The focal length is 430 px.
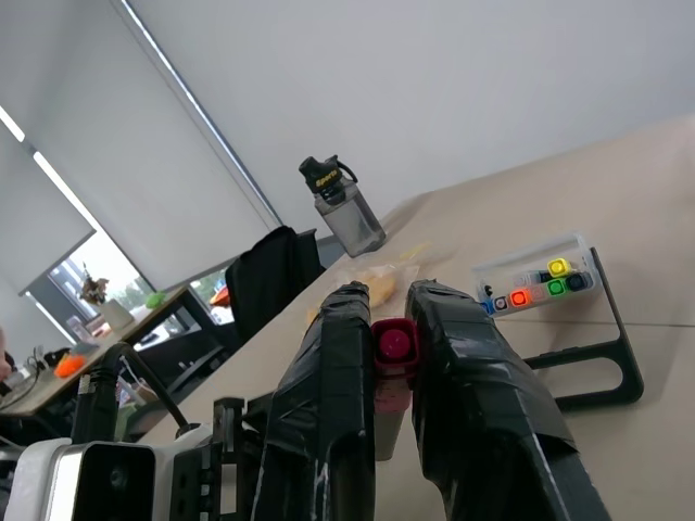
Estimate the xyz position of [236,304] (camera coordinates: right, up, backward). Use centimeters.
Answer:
(-28.9, -11.7, -115.1)

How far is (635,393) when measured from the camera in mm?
236

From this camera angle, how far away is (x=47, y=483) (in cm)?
13.9

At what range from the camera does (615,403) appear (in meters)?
0.24

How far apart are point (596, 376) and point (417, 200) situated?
62.2 centimetres

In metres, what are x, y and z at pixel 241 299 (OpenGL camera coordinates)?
(-0.272, -0.101, -1.137)

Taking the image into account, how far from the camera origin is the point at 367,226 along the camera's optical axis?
735 millimetres

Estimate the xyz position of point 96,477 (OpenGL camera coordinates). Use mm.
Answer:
(-84, -73, -142)

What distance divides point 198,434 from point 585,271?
223 millimetres

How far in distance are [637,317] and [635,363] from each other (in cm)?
5.8

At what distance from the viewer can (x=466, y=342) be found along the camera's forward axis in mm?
67

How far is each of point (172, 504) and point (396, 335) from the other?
14.4 centimetres

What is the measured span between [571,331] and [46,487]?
0.32m

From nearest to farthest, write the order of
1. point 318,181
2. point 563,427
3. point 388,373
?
point 563,427
point 388,373
point 318,181

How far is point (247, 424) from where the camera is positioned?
0.20 metres

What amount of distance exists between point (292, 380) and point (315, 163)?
701 millimetres

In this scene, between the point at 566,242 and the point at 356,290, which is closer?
the point at 356,290

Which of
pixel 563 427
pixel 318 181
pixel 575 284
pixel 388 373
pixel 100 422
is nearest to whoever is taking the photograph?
pixel 563 427

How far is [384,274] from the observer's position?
1.705ft

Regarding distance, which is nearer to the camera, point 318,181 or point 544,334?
point 544,334

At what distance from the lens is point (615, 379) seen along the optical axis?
0.823 ft

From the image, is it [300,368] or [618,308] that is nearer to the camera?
[300,368]

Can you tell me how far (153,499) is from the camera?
0.536 feet
